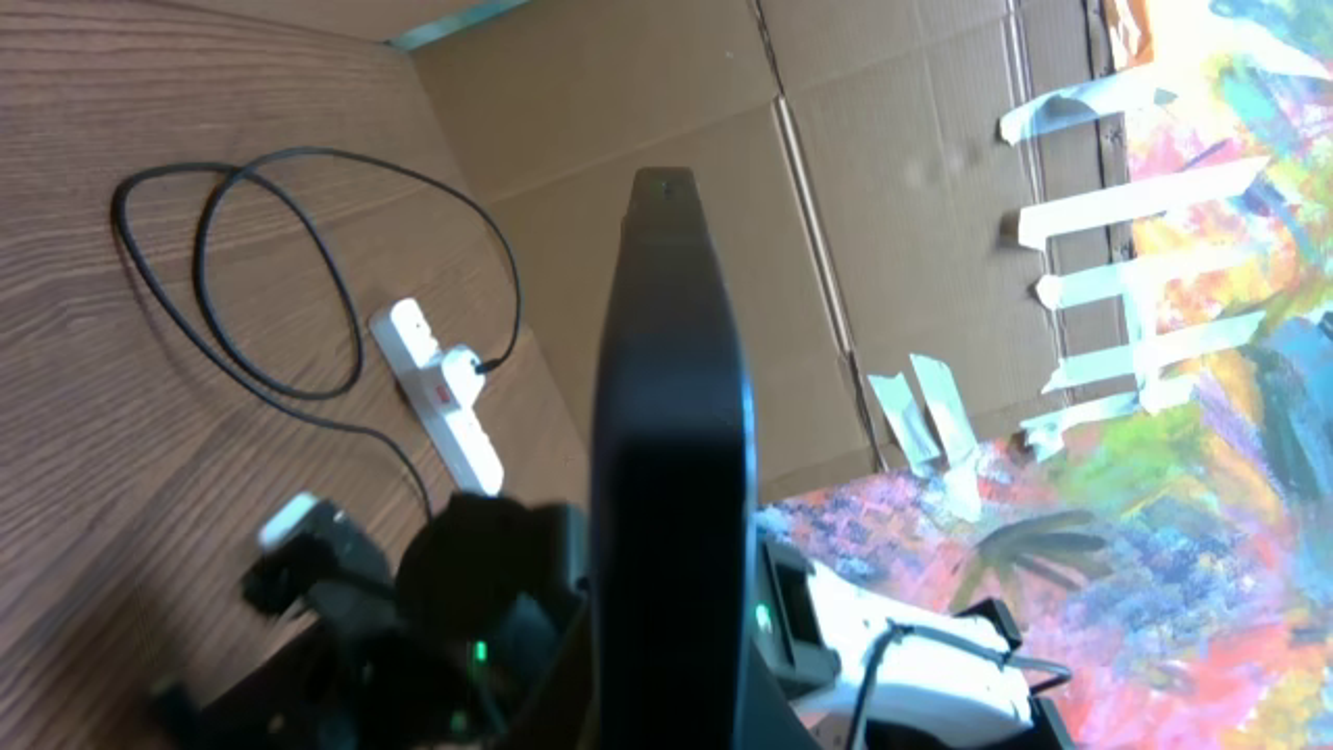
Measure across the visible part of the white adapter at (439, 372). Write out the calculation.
Actual span ≈ 20.1 cm
Endpoints: (400, 300), (501, 483)
Span in the image = √((501 − 400)² + (483 − 300)²) = 209 px
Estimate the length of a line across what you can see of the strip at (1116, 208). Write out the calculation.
Actual span ≈ 32.7 cm
Endpoints: (1019, 233), (1257, 173)
Span in the image = √((1257 − 1019)² + (233 − 173)²) = 245 px
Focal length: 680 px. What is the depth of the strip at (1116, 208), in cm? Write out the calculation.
Depth = focal length × actual span ÷ span in the image = 680 × 32.7 ÷ 245 = 90.8 cm
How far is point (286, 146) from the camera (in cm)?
54.6
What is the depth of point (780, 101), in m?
0.88
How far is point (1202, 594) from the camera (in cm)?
121.0
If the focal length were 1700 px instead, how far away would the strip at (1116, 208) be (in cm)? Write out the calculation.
Depth = focal length × actual span ÷ span in the image = 1700 × 32.7 ÷ 245 = 226.9 cm
